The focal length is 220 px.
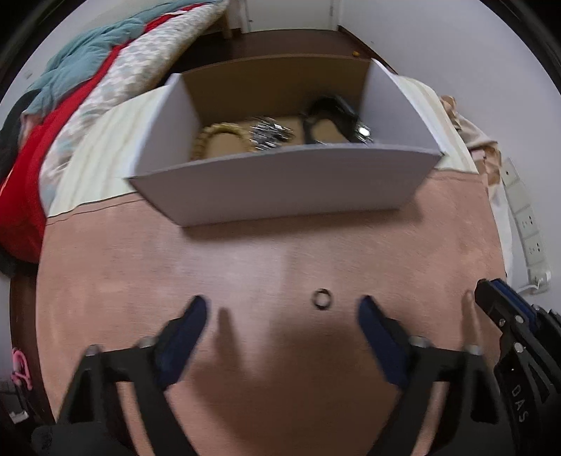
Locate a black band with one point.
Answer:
(324, 114)

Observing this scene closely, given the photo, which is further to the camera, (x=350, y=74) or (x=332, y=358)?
(x=350, y=74)

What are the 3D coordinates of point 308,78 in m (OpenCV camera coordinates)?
(0.025, -0.136, 0.161)

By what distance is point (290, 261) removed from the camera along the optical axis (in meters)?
0.145

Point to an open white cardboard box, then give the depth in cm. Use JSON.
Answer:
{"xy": [280, 191], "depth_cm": 12.4}

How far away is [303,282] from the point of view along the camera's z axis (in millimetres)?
139

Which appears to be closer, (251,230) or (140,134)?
(251,230)

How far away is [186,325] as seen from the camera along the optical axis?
0.261ft

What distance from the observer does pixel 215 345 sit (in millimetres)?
124

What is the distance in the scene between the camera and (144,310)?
0.134 meters

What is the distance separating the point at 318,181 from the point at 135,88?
0.528 metres

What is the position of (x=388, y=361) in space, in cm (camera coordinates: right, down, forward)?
(4.4, 5.4, 6.7)

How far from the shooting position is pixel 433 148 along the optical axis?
0.100 m

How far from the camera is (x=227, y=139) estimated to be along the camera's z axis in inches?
7.48

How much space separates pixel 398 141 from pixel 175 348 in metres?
0.189

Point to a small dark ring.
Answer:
[322, 299]

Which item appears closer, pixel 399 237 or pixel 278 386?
pixel 278 386

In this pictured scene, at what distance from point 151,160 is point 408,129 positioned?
0.573ft

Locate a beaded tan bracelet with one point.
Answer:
[212,131]

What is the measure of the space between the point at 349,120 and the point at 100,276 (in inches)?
10.45

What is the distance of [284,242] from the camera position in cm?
15.1
